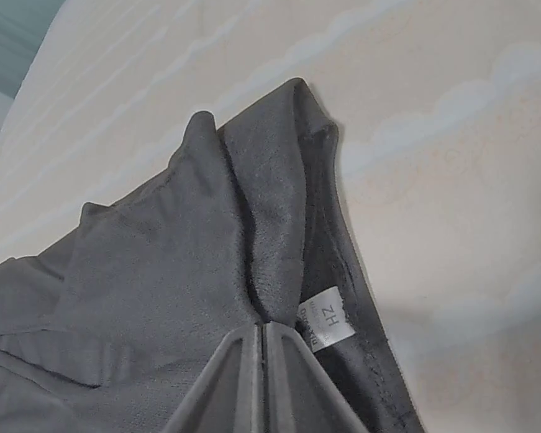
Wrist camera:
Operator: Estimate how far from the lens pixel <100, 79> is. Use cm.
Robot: Estimated at 34.2 cm.
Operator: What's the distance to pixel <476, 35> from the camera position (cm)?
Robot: Pixel <476, 35> sits about 11.5 cm away.
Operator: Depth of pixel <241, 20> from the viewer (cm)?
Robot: Roughly 21.2 cm from the viewpoint.
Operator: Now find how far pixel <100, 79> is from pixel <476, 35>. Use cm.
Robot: That's roughly 39.1 cm.
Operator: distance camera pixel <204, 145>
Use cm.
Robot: Somewhere near 15.8 cm.
